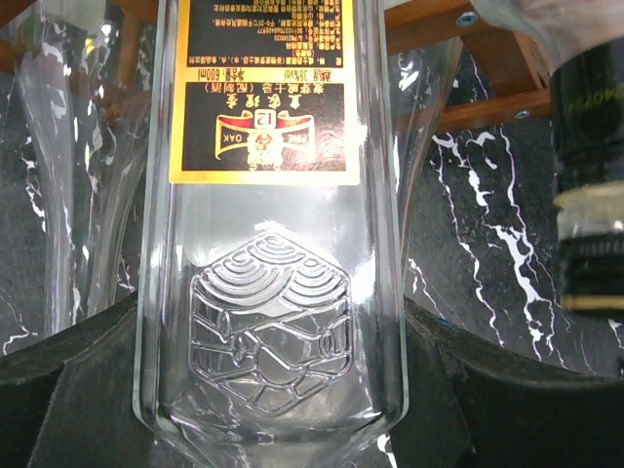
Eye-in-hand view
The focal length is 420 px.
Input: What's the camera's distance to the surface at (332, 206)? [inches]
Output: ~4.2in
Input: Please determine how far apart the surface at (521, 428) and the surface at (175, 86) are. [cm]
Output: ~10.1cm
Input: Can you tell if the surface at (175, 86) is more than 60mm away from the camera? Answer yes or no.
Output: yes
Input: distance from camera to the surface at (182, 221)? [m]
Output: ~0.100m
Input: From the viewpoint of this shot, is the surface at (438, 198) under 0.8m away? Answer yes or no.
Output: yes
